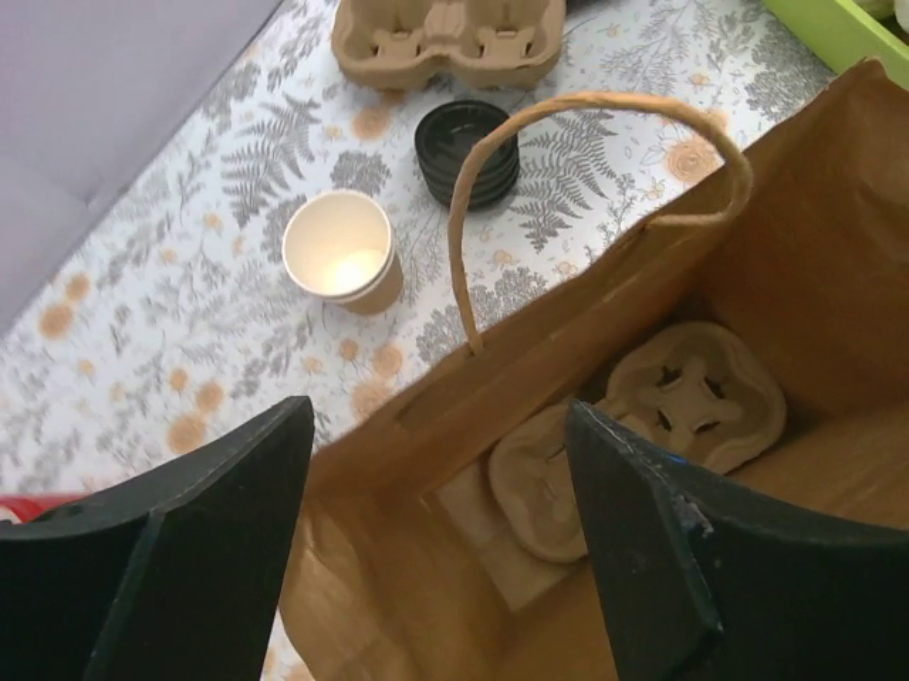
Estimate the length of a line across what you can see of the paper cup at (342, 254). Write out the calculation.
Actual size ≈ 8.6 cm
Endpoints: (287, 269), (392, 242)
Size in the image = √((392 − 287)² + (269 − 242)²) = 108 px
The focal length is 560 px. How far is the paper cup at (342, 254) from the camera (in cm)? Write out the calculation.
Distance = focal length × actual size / size in the image = 560 × 8.6 / 108 = 44.6 cm
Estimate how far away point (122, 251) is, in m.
0.583
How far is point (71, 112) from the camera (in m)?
0.532
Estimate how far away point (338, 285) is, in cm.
46.9
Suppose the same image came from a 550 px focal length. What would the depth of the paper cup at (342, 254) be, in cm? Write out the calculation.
Distance = focal length × actual size / size in the image = 550 × 8.6 / 108 = 43.8 cm
